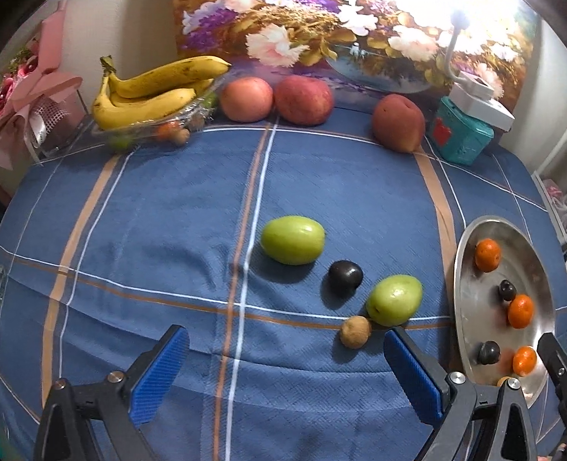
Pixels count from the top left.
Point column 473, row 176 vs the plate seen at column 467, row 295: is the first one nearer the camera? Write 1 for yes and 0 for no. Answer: 0
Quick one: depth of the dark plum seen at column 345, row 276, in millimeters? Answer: 171
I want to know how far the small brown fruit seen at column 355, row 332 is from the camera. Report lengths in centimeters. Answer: 15.0
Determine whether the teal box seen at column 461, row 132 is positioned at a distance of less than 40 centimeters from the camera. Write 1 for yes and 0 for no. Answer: 1
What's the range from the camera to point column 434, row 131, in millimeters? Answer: 288
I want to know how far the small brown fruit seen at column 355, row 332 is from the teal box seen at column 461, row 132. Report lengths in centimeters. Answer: 30.2
